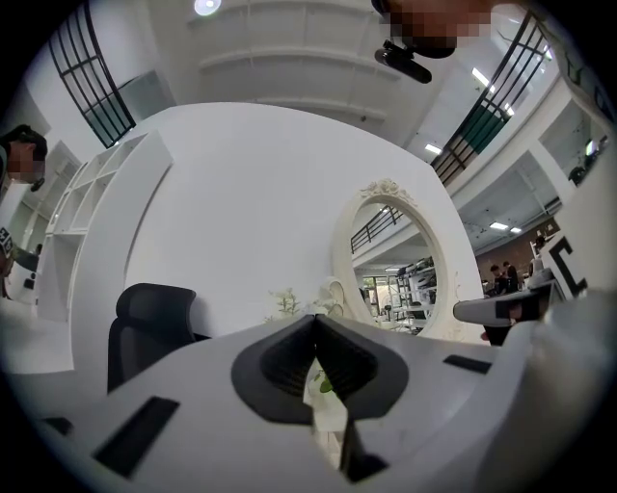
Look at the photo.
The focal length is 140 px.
far object point (191,339) vs point (213,160) ... point (213,160)
far object point (333,308) vs point (310,165) ... point (310,165)
far object point (275,164) vs point (401,167) ... point (401,167)
direct distance point (355,137)–point (310,165) ... 51 cm
point (355,137) depth value ... 87 cm
Distance (point (191,339), point (401,167)) ... 127 cm
